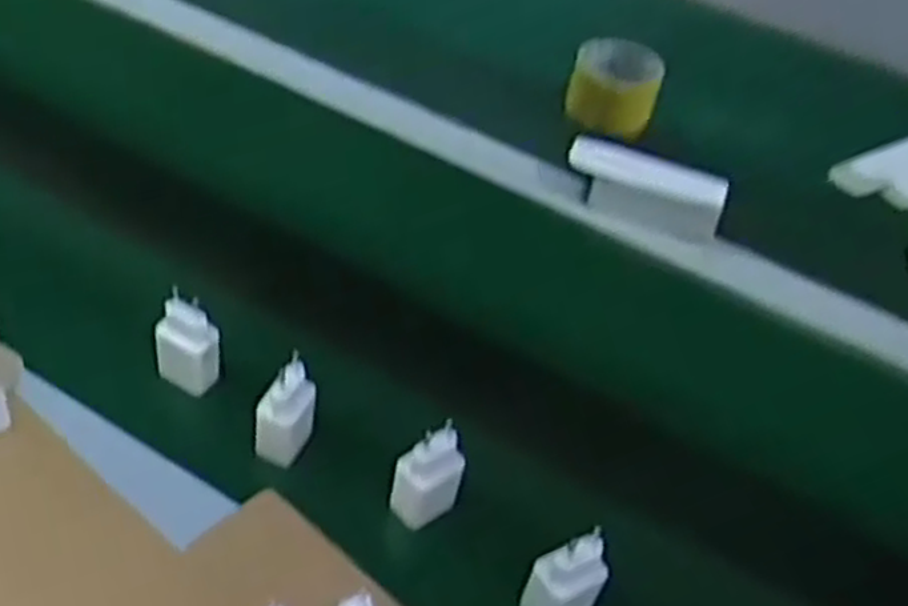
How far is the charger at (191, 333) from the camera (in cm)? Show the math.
Edge pixels: (175, 285), (175, 386)
True span ≈ 7.0 cm
Apparent span = 386 − 285 = 101 px
Focal length ≈ 1010 px
Distance = focal length × true span ÷ apparent span = 1010 × 7.0 ÷ 101 = 70.0 cm
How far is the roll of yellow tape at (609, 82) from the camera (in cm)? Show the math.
Edge pixels: (630, 40), (604, 135)
True span ≈ 9.7 cm
Apparent span = √((630 − 604)² + (135 − 40)²) = 98 px
Distance = focal length × true span ÷ apparent span = 1010 × 9.7 ÷ 98 = 100.0 cm
